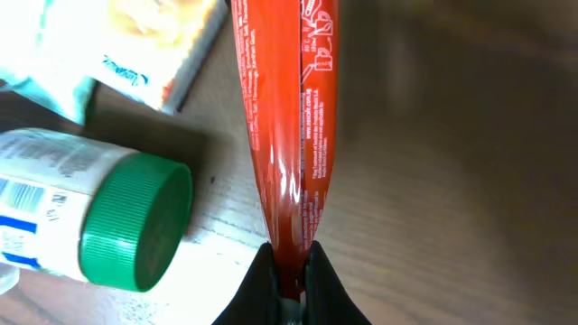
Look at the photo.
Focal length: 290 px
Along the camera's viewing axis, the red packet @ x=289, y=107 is 0.075 m out.
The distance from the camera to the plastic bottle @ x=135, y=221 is 0.120 m.
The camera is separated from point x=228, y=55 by 0.179 m.
